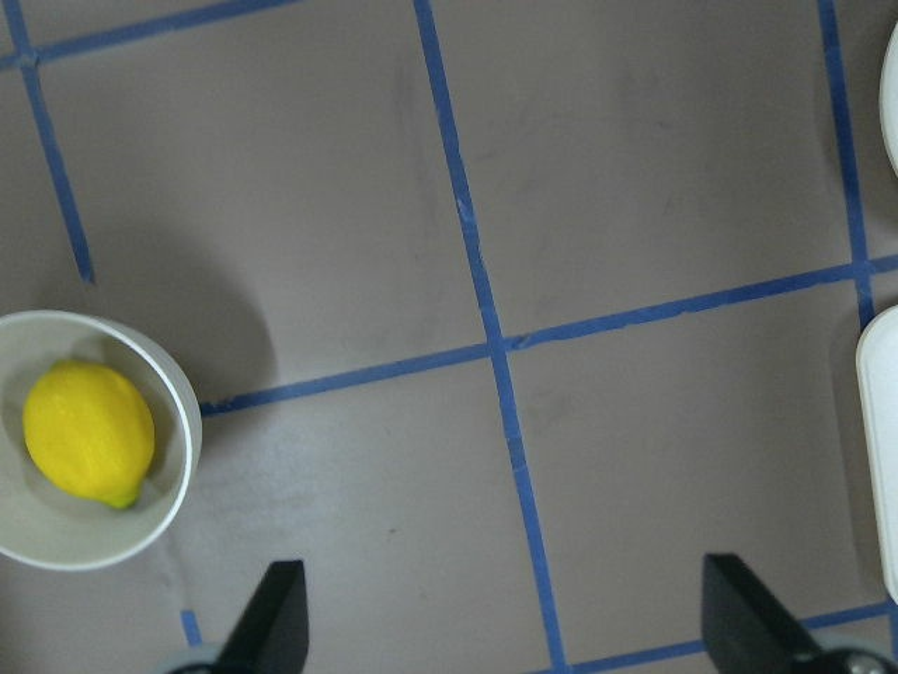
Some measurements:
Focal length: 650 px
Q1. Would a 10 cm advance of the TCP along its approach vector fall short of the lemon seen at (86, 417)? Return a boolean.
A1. true

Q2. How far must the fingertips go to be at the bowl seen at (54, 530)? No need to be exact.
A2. 35 cm

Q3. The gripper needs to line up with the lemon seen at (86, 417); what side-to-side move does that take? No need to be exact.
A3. left 22 cm

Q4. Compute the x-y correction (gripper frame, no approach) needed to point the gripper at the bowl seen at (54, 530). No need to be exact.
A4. left 25 cm, then down 8 cm

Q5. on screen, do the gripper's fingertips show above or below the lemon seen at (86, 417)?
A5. below

